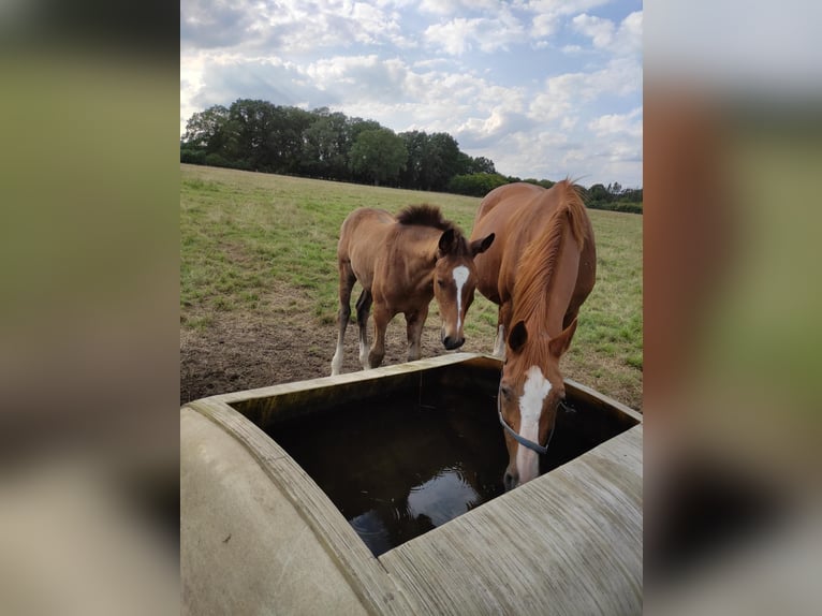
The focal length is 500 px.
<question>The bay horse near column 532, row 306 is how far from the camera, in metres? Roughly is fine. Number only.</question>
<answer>2.1</answer>
